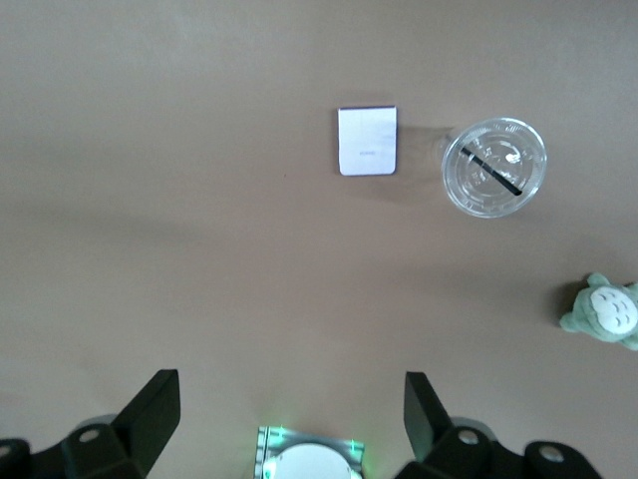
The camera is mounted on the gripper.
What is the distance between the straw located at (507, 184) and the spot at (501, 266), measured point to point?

approximately 0.25m

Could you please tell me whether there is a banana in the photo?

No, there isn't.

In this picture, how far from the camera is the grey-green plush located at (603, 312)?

approximately 0.50m

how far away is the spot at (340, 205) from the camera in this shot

approximately 0.55m

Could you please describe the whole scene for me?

A plain, light beige-grey surface holds a small silvery-white rectangular item, a clear round container with a thin black stick in it, and a grey-green plush toy with a white belly at the right edge. Two black gripper fingers reach in from the bottom corners, and between them is a partly visible white, rounded object with a green glow around it.

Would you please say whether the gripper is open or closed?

The gripper is open, with its two black fingers spread well apart.

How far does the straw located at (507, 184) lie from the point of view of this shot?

approximately 0.35m

